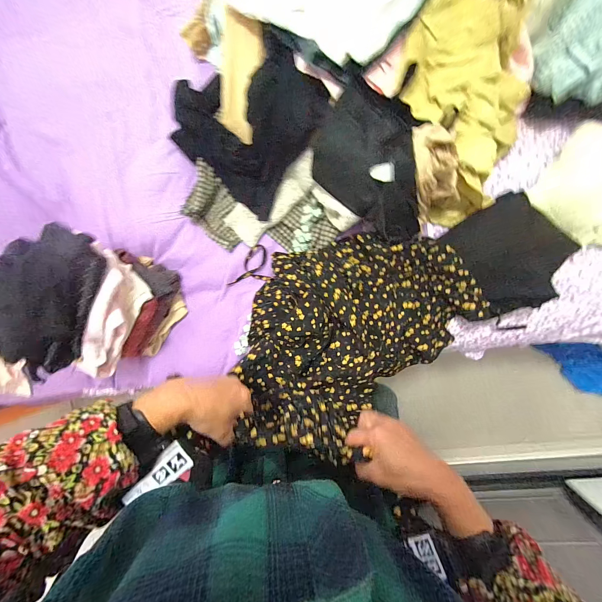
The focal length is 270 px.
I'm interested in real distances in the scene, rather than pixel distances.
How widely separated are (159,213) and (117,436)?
56.0 centimetres

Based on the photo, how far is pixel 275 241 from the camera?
1.988ft

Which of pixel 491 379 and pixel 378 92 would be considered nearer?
pixel 378 92

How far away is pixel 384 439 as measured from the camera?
32.0 centimetres

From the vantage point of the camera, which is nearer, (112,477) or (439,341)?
(112,477)

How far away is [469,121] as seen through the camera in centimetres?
44.5

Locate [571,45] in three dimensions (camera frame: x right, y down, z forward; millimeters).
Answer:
(424, -400, 416)

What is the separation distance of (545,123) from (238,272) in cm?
67.1

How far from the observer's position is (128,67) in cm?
63.8

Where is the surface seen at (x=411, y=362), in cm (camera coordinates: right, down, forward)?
(25.4, 14.1, 60.8)

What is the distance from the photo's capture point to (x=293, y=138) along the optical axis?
1.567ft

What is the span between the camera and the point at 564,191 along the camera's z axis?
1.597ft

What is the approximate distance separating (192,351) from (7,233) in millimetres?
499

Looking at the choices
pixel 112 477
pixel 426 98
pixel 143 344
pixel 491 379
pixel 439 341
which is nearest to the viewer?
pixel 112 477

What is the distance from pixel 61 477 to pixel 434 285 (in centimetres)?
57.5

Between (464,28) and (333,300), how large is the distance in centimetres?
48.7

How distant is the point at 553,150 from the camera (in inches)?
19.30

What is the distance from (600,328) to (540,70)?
48.9 cm

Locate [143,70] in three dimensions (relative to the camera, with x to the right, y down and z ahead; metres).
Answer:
(-0.371, -0.543, 0.627)

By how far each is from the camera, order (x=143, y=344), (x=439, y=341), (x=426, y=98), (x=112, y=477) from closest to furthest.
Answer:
(x=112, y=477)
(x=426, y=98)
(x=439, y=341)
(x=143, y=344)

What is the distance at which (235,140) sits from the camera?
1.662 ft

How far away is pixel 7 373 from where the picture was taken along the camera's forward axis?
742 millimetres

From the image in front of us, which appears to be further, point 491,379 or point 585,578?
point 491,379
